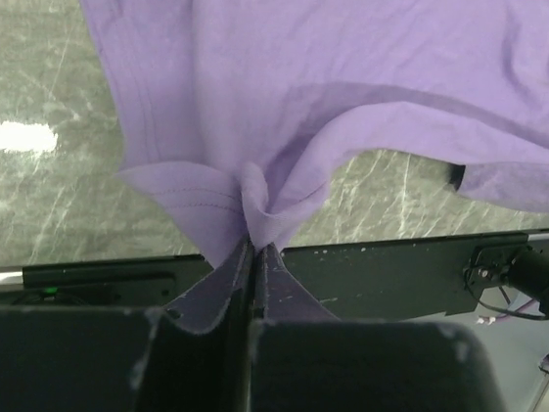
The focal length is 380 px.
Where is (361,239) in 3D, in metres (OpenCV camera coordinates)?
(0.098, 0.037, 0.434)

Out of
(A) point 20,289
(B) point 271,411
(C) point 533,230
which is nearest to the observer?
(B) point 271,411

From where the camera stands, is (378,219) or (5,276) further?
(378,219)

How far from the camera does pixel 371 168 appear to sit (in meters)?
0.400

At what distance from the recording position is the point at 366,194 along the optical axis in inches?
16.16

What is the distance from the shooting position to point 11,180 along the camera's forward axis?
0.881 feet

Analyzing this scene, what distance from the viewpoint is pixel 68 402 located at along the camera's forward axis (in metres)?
0.029

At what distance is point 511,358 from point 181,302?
835 mm

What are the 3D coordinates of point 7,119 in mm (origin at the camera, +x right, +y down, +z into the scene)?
(-180, -58, 254)

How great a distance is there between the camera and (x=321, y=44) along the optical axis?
0.319 metres

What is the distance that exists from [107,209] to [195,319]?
0.860 feet

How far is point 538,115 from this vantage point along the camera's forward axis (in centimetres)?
43.4

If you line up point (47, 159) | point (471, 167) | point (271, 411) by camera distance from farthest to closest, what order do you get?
point (471, 167) → point (47, 159) → point (271, 411)

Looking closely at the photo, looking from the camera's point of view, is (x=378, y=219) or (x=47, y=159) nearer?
(x=47, y=159)

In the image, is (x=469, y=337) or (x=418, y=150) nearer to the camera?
(x=469, y=337)

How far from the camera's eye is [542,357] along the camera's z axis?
2.559 ft

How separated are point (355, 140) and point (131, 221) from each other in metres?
0.208

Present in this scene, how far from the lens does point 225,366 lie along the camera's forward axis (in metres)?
0.057

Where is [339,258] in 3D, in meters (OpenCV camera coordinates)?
(0.072, 0.059, 0.428)

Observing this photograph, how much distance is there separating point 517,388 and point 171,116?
88.7 centimetres

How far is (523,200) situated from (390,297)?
195 mm

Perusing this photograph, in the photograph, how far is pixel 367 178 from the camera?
403 mm
